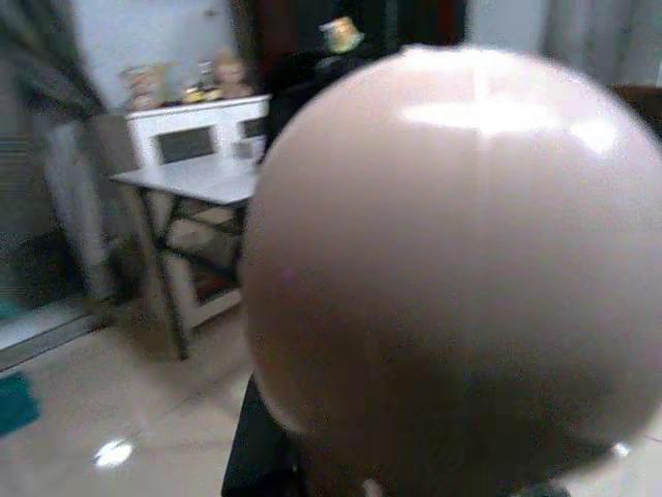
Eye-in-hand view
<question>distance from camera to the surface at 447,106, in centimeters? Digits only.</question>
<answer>7.2</answer>
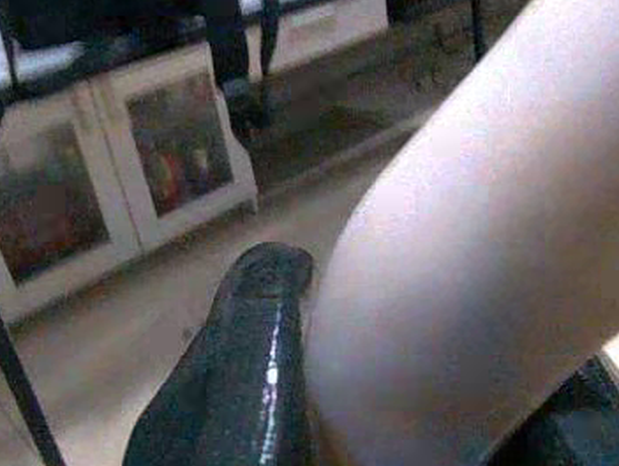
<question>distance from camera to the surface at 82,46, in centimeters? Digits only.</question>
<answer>73.4</answer>
